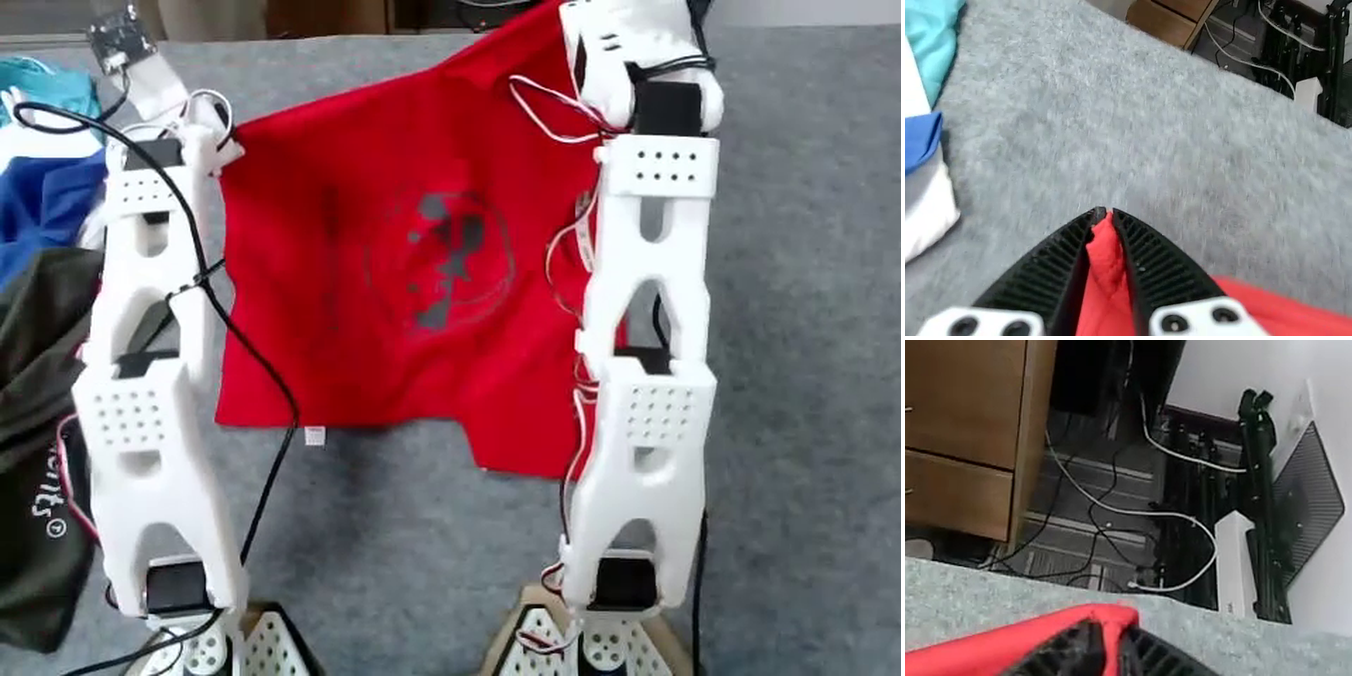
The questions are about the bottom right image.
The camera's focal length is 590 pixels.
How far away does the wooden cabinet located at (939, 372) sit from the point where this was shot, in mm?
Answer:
932 mm.
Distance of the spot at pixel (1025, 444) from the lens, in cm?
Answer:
It's about 102.7 cm away.
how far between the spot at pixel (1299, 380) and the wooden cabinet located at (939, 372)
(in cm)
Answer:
It comes to 81.8 cm.
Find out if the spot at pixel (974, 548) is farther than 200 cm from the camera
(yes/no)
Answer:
No
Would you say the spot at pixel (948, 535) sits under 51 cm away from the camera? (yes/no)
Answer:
No
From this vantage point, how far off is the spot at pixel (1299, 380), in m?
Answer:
Depth: 1.364 m.
